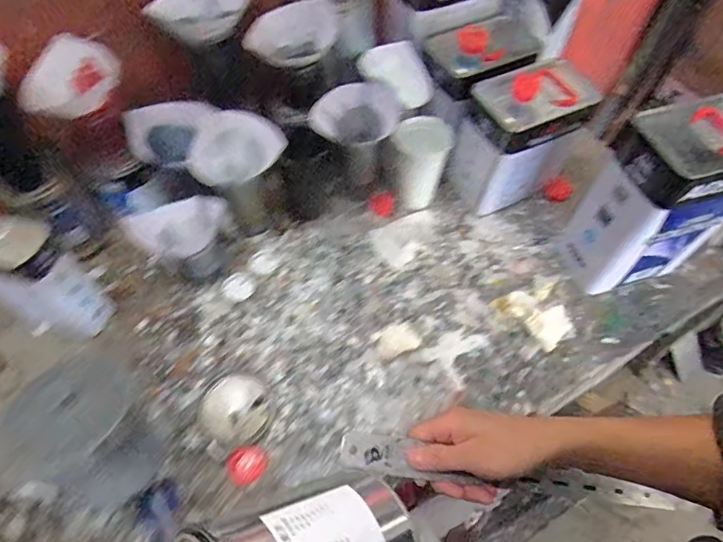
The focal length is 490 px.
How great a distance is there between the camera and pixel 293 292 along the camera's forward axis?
2.385 ft

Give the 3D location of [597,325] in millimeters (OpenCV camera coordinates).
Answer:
(347, 80, 720)

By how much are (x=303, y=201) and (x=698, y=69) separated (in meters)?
0.93

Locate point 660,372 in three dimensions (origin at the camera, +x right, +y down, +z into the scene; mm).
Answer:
(923, 315, 1514)

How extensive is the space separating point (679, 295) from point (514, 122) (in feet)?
1.24

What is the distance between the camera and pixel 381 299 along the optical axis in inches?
28.55

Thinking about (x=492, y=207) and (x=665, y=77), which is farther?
(x=665, y=77)

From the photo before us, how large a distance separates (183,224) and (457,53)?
1.615 feet

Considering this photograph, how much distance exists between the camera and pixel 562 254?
0.78 meters

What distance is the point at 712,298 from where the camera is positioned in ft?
2.46

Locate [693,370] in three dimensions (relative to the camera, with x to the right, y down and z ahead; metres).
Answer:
(1.012, 0.304, 1.499)

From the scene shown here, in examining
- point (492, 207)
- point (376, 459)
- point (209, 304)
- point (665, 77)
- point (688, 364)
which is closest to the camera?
point (376, 459)

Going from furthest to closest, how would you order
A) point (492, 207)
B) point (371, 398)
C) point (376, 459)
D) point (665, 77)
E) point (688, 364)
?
point (688, 364)
point (665, 77)
point (492, 207)
point (371, 398)
point (376, 459)

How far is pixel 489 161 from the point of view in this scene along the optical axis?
2.476 ft

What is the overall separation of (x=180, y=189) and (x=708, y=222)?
73.3cm

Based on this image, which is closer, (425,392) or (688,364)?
(425,392)

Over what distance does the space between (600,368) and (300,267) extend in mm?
452

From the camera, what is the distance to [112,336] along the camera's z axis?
26.65 inches

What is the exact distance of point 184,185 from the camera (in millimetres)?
731

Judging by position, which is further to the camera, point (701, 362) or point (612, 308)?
point (701, 362)

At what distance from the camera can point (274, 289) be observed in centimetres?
74.1

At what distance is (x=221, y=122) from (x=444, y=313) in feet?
1.36

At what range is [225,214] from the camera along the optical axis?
0.72m
